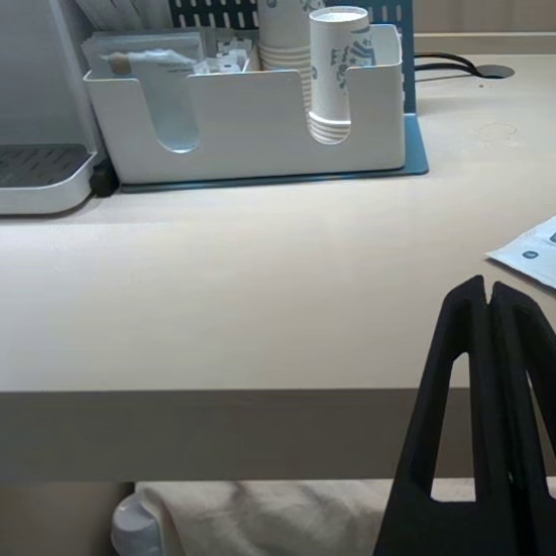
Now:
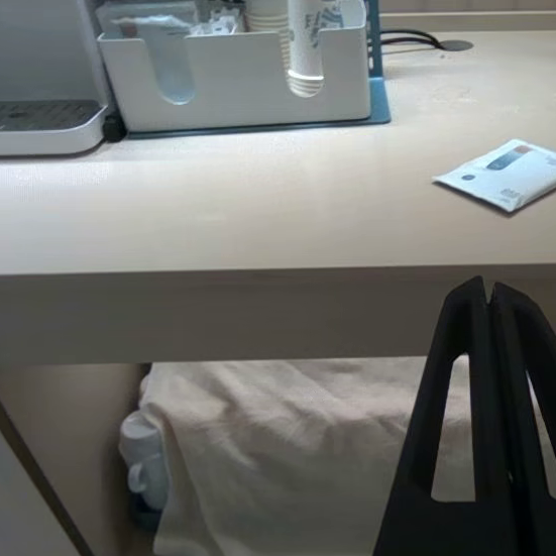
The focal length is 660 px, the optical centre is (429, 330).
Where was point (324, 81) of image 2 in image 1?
[352, 126]
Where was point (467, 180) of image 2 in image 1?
[529, 258]
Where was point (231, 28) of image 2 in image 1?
[242, 65]
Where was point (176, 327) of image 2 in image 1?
[171, 448]
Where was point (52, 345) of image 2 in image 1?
[21, 464]
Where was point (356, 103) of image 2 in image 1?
[389, 152]
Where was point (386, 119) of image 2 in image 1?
[423, 169]
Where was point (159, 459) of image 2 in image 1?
[157, 553]
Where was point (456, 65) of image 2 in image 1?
[498, 97]
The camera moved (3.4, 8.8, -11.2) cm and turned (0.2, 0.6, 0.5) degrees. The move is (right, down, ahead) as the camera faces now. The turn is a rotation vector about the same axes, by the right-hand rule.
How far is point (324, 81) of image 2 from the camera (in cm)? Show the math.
Match in image 1: (352, 126)
Lens distortion: small
Without the rotation = (352, 126) rotated by (-0.2, -0.6, -0.5) degrees = (343, 129)
Disparity in y = 129 − 81 = 48 px
Pixels from centre = 129 − 330 = -201 px
Depth = (focal length × move down − pixels from centre × move ahead) / disparity = (660 × 8.8 − (-201) × (-11.2)) / 48 = (5808 − 2251.2) / 48 = 3556.8 / 48 = 74.1 cm
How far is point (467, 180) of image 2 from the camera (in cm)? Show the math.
Match in image 1: (529, 258)
Lens distortion: small
Without the rotation = (529, 258) rotated by (-0.2, -0.6, -0.5) degrees = (521, 260)
Disparity in y = 260 − 180 = 80 px
Pixels from centre = 260 − 330 = -70 px
Depth = (focal length × move down − pixels from centre × move ahead) / disparity = (660 × 8.8 − (-70) × (-11.2)) / 80 = (5808 − 784) / 80 = 5024 / 80 = 62.8 cm
